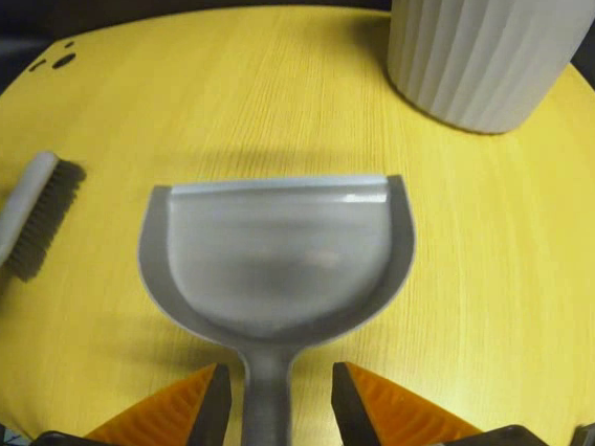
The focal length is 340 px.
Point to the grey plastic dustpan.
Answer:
[276,262]

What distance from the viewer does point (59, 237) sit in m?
0.214

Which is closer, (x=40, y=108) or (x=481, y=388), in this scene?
(x=481, y=388)

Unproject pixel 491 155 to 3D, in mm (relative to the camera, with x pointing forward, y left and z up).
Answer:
(243, -164, 64)

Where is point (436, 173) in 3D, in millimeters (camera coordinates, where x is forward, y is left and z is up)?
(235, -105, 42)

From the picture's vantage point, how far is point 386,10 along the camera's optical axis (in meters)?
0.368

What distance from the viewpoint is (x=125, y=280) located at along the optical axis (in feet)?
0.650

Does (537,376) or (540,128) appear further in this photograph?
(540,128)

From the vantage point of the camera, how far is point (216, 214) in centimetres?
21.8

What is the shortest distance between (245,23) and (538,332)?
1.571 ft

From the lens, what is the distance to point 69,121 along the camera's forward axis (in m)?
0.281

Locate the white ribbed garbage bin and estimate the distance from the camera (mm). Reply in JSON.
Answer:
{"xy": [481, 21], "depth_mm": 150}

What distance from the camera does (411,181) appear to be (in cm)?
23.2

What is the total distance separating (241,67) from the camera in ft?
1.011

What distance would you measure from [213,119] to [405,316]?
23.0 centimetres

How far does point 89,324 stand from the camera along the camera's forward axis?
183mm

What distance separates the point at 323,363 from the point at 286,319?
3.7cm

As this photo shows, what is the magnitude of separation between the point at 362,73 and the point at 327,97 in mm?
57
